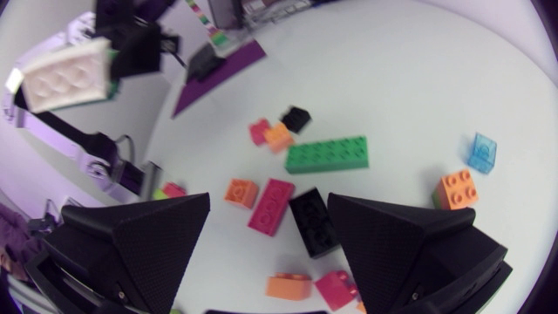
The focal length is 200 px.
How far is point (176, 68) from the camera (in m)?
2.26
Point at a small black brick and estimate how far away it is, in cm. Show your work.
Pixel: (296, 118)
Opposite edges: (287, 128), (304, 110)
Size in the image = √((304 − 287)² + (128 − 110)²) = 25 px
Physical size ≈ 3.5 cm
Depth = focal length × physical size ÷ size in the image = 200 × 3.5 ÷ 25 = 28.0 cm
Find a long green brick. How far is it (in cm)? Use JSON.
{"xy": [327, 154], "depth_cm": 20.8}
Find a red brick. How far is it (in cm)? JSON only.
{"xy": [271, 207], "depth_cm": 21.0}
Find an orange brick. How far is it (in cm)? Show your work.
Pixel: (241, 192)
Opposite edges: (237, 204), (246, 179)
Size in the image = √((246 − 237)² + (204 − 179)²) = 27 px
Physical size ≈ 3.2 cm
Depth = focal length × physical size ÷ size in the image = 200 × 3.2 ÷ 27 = 23.7 cm
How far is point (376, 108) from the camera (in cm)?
23.7
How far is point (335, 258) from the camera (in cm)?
15.8
